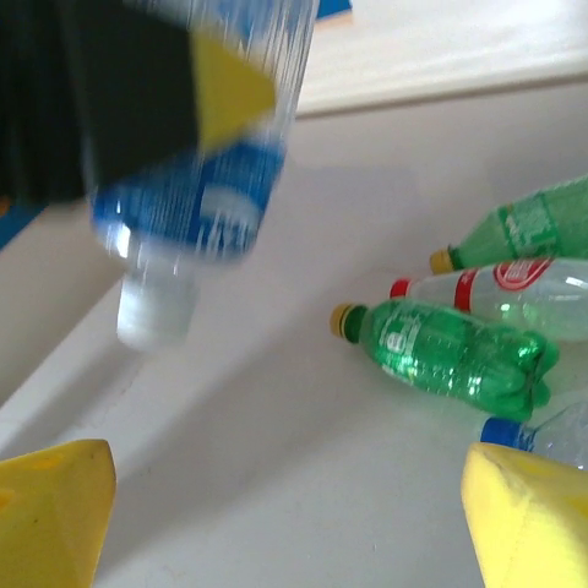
Hit the yellow cap at pixel <440, 260> from its left side, as seen in the image: would it move toward the picture's middle?
=> no
If this picture were projected onto a screen, which side would the yellow cap at pixel <440, 260> be on for the audience in front: left or right?
=> right
